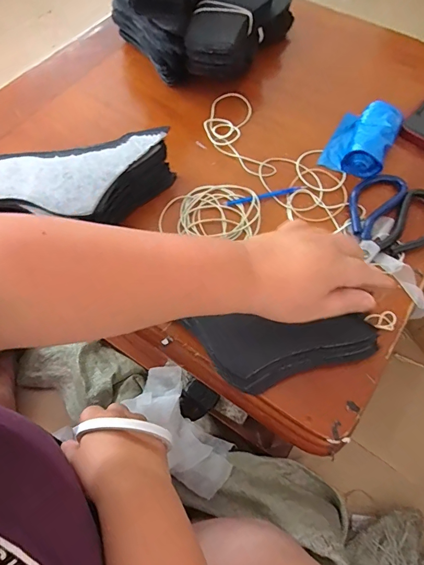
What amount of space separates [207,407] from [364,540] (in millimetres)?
325

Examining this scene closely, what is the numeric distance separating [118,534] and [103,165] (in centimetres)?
34.1

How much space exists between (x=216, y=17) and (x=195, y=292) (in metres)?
0.406

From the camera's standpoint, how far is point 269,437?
648 mm

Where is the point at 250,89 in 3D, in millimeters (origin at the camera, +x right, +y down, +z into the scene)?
(56, -282, 561)

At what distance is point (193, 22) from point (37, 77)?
0.244 meters

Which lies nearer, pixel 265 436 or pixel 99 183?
pixel 99 183

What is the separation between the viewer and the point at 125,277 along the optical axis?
0.256 metres

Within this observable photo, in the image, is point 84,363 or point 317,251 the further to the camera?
point 84,363

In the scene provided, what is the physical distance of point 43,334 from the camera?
0.893ft

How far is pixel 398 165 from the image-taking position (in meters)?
0.490

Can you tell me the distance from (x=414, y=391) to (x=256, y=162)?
0.600m

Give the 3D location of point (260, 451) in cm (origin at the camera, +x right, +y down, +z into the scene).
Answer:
(8.0, 28.0, 63.6)

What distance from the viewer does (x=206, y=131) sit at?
52.1 centimetres

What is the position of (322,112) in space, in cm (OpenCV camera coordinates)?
(15.4, -23.6, 53.3)

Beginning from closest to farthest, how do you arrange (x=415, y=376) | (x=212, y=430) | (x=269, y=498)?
(x=269, y=498)
(x=212, y=430)
(x=415, y=376)

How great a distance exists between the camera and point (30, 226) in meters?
0.244

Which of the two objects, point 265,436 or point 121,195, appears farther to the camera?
point 265,436

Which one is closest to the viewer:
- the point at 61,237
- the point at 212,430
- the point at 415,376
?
the point at 61,237

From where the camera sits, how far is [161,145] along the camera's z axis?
0.440 m

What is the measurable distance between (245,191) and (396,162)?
20.0 cm

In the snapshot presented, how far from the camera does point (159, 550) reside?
280 millimetres

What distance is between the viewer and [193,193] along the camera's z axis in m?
0.470
